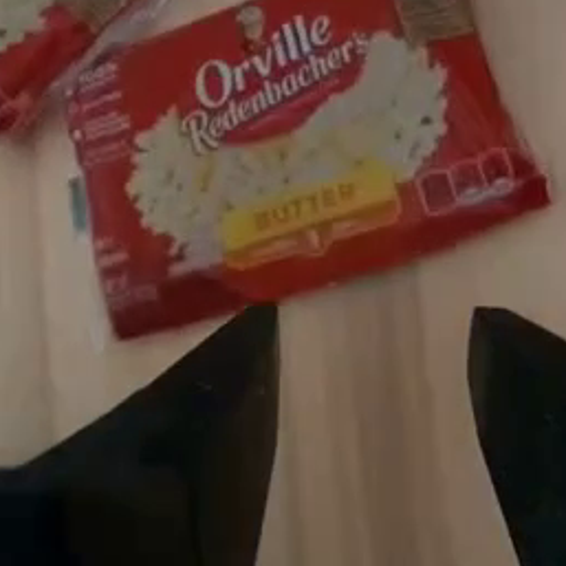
**Question:** Please work out how wide the red popcorn packet @ x=302, y=150 is. Answer in centimeters.
**Answer:** 10.5

**Question:** What would a ruler say the red popcorn packet @ x=302, y=150 is, lengthwise, in centimeters?
**Answer:** 15.1

